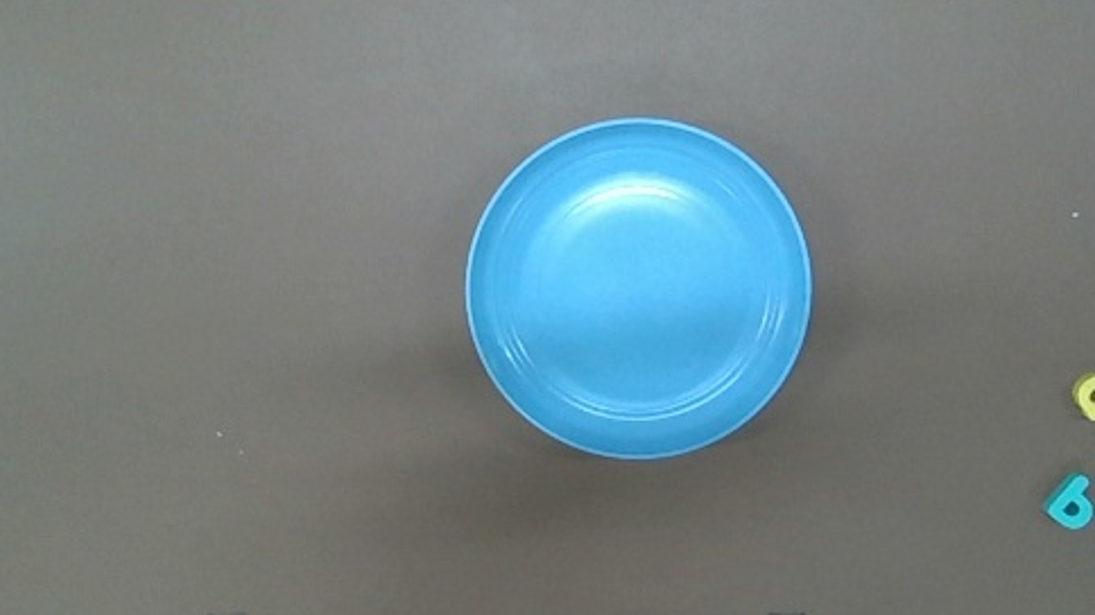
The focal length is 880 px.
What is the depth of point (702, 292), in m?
0.519
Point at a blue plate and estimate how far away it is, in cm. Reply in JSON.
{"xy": [636, 261], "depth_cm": 51.9}
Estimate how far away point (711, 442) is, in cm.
52.0
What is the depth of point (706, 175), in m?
0.505
